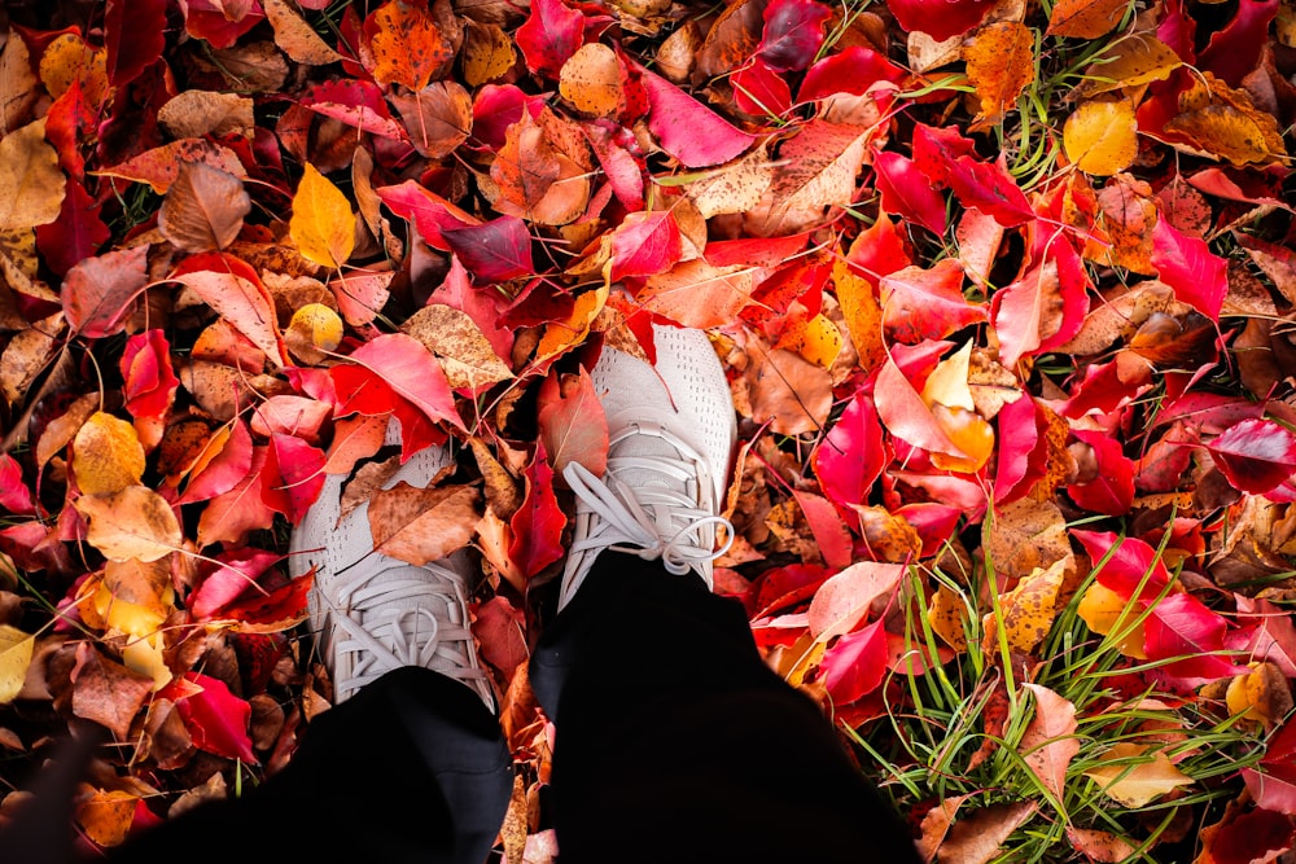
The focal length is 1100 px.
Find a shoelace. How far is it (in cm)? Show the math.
Location: (652, 505)
Endpoints: (567, 465), (731, 543)
Span in pixels = sqrt((731 - 567)^2 + (543 - 465)^2) = 182 px
True span: about 11.4 cm
Depth = focal length * true span / span in pixels = 1100 * 11.4 / 182 = 68.9 cm
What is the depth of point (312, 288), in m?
0.668
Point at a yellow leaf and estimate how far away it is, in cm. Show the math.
Location: (999, 69)
Endpoints: (985, 128), (1010, 21)
Span in pixels = sqrt((1010 - 985)^2 + (128 - 21)^2) = 110 px
True span: about 6.8 cm
Depth = focal length * true span / span in pixels = 1100 * 6.8 / 110 = 68.0 cm
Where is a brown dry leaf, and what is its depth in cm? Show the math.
Location: (811, 176)
Endpoints: (757, 235), (875, 125)
Span in pixels = sqrt((875 - 757)^2 + (235 - 125)^2) = 161 px
True span: about 10.1 cm
Depth = focal length * true span / span in pixels = 1100 * 10.1 / 161 = 69.0 cm
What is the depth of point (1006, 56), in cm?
67.4
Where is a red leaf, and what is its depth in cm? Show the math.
Location: (537, 520)
Endpoints: (533, 575), (542, 442)
Span in pixels = sqrt((542 - 533)^2 + (575 - 442)^2) = 133 px
True span: about 8.2 cm
Depth = focal length * true span / span in pixels = 1100 * 8.2 / 133 = 67.8 cm
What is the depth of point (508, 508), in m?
0.690
